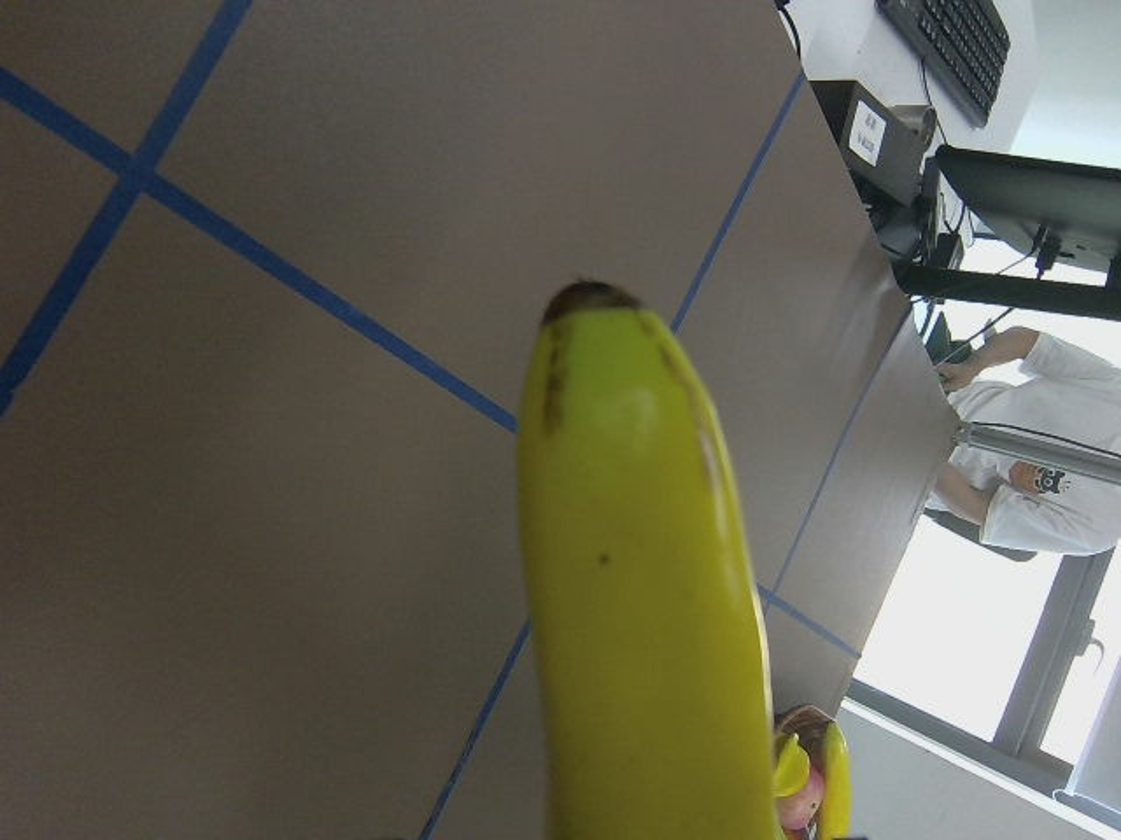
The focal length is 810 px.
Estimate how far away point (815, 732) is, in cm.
104.1
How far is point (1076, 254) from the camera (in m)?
1.05
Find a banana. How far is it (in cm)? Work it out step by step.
Pixel: (643, 604)
Endpoints: (526, 574), (747, 553)
Size in the image = sqrt((747 - 526)^2 + (574 - 553)^2) = 222 px
True size ≈ 3.2 cm
Depth = focal length * true size / size in the image = 810 * 3.2 / 222 = 11.7 cm
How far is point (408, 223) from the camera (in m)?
0.45
